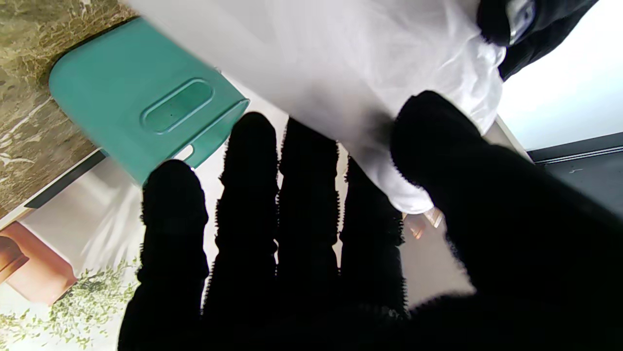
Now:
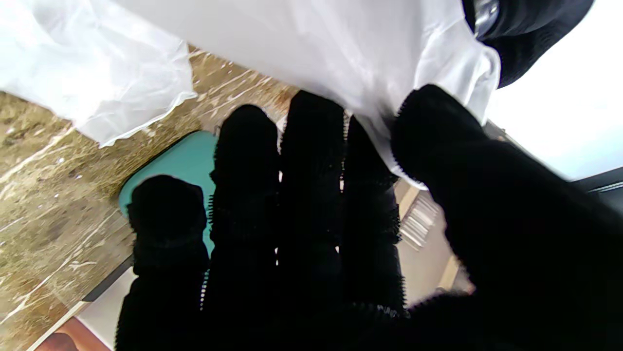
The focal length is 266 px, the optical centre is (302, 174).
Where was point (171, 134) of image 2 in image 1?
[113, 10]
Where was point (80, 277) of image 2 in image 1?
[15, 176]
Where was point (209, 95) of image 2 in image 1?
out of view
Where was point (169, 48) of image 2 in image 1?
out of view
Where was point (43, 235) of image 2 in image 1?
out of view
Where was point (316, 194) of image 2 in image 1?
moved
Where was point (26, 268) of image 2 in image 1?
out of view
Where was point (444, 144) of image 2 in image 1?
on the gripper
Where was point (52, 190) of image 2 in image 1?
out of view
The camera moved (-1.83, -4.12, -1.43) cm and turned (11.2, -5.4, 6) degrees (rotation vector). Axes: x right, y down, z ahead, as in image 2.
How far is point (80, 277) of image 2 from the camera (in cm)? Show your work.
Match in image 1: (15, 176)
Lens distortion: too large to triangulate
Estimated depth ≈ 39.9 cm
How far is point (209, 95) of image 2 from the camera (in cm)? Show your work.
Match in image 1: out of view, so can't triangulate
Estimated depth ≈ 32.2 cm
